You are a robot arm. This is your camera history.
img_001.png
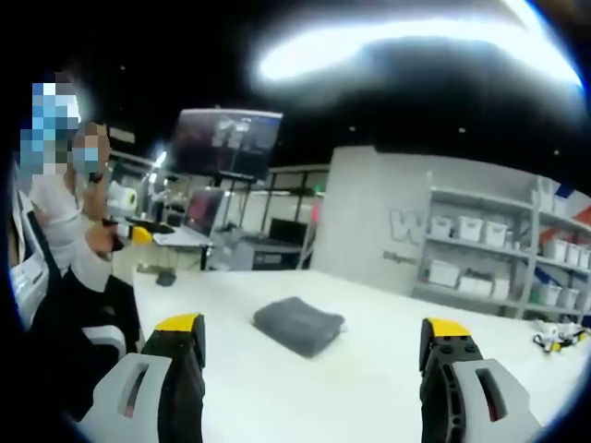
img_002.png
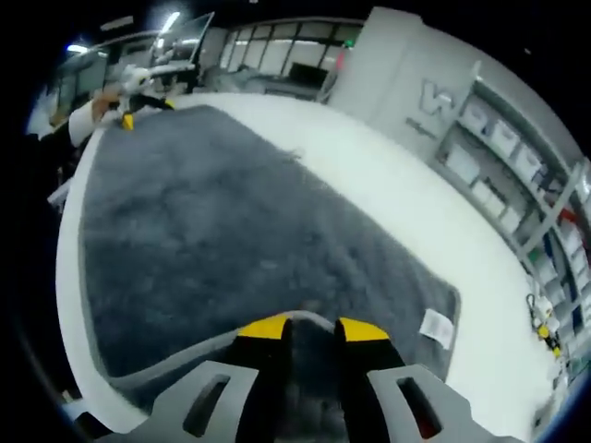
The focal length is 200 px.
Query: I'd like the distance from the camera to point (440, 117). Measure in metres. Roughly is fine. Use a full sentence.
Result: Along the camera's viewing axis, point (440, 117) is 1.7 m out.
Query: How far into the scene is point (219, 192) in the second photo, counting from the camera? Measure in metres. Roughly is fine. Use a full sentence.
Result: From where the picture was taken, point (219, 192) in the second photo is about 0.2 m away.
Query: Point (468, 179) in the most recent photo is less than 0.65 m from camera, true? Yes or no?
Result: No.
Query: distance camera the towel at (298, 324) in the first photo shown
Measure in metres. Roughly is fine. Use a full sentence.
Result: Seen from the camera, the towel at (298, 324) in the first photo shown lies at a depth of 0.4 m.
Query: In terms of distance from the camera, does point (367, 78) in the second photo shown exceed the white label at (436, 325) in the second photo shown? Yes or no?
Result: Yes.
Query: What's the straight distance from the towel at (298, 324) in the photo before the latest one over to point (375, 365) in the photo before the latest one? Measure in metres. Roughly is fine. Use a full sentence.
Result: A string stretched from the towel at (298, 324) in the photo before the latest one to point (375, 365) in the photo before the latest one would measure 0.2 m.
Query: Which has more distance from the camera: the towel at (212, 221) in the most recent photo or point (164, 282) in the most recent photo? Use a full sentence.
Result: Between point (164, 282) in the most recent photo and the towel at (212, 221) in the most recent photo, the greater distance from the camera belongs to the towel at (212, 221) in the most recent photo.
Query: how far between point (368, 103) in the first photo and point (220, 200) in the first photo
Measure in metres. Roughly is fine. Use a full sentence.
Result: distance from point (368, 103) in the first photo to point (220, 200) in the first photo is roughly 2.7 m
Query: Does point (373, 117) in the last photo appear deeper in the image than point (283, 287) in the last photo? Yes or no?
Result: Yes.
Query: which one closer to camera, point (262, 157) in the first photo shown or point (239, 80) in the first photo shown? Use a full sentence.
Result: In the depth comparison of point (262, 157) in the first photo shown and point (239, 80) in the first photo shown, the closer one is point (262, 157) in the first photo shown.
